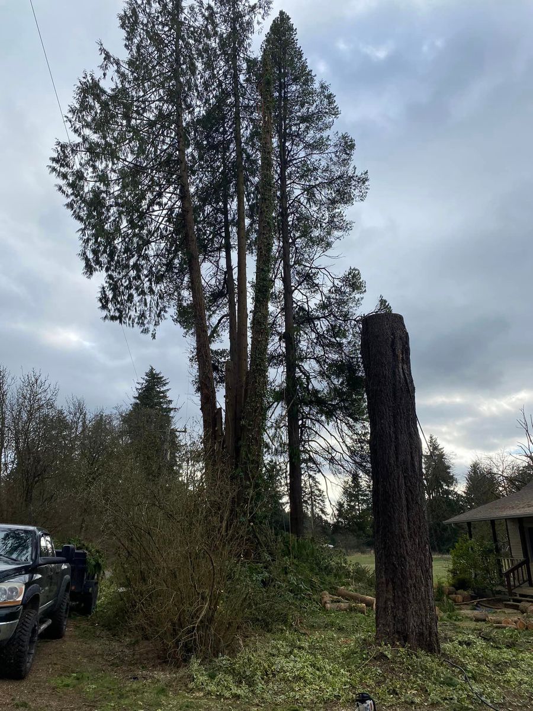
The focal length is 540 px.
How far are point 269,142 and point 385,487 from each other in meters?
11.7

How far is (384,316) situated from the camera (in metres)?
7.18

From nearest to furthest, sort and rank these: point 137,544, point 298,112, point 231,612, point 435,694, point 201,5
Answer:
point 435,694 → point 231,612 → point 137,544 → point 201,5 → point 298,112

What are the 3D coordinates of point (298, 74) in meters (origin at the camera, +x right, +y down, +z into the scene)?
(1.15, -10.16, 19.36)

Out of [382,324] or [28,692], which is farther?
[382,324]

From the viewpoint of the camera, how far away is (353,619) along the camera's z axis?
9758 mm

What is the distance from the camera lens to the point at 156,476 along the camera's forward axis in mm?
9906

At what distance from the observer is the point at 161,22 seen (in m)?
15.5

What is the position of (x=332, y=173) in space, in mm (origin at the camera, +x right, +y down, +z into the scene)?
(2312, -6377, 18750)

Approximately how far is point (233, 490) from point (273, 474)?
122 inches

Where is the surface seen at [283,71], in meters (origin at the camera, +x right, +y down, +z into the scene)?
(0.64, -10.46, 19.77)

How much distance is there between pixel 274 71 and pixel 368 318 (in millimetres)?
15879

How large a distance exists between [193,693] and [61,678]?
1.72 metres

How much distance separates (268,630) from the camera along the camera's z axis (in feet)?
27.1

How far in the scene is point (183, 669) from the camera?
635 centimetres

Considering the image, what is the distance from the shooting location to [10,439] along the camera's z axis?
1781 cm

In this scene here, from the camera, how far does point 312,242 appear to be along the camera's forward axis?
1864 cm

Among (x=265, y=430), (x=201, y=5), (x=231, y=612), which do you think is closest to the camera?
(x=231, y=612)

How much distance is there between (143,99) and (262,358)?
8040 mm

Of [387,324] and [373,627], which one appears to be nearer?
[387,324]

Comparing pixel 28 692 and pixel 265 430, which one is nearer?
pixel 28 692

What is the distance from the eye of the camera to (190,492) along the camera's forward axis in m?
7.83

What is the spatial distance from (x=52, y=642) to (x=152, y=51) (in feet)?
48.8
